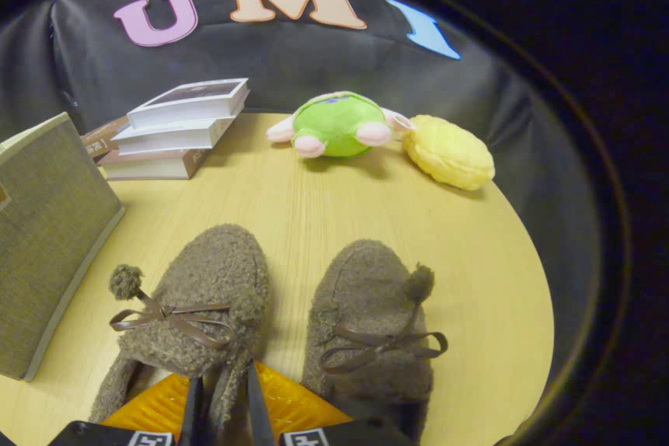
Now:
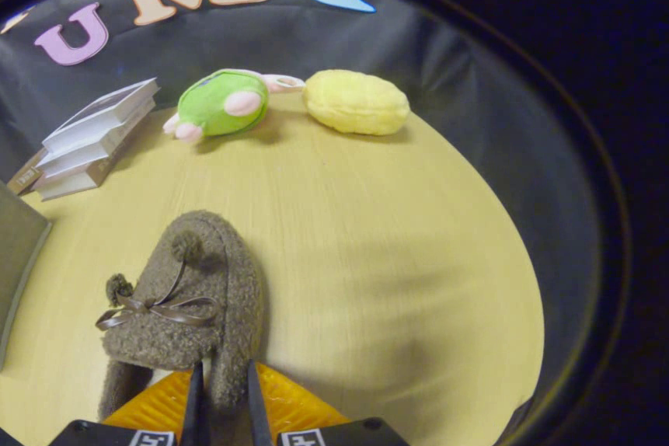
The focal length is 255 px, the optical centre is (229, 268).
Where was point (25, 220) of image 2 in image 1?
[98, 197]
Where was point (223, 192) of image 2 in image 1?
[346, 218]
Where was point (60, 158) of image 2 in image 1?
[144, 137]
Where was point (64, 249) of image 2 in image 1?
[145, 242]
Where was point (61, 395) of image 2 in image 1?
hidden
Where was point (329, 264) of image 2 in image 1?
[441, 306]
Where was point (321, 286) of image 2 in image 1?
[436, 324]
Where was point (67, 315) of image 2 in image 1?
hidden
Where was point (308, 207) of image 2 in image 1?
[423, 250]
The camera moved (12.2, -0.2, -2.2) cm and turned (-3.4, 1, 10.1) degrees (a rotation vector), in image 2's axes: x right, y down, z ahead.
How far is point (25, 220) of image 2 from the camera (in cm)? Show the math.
Same point in image 1: (98, 197)
Lens distortion: too large to triangulate
Depth by eye ≈ 28.2 cm
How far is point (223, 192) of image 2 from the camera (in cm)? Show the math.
Same point in image 1: (346, 218)
Lens distortion: too large to triangulate
Depth by eye ≈ 28.7 cm
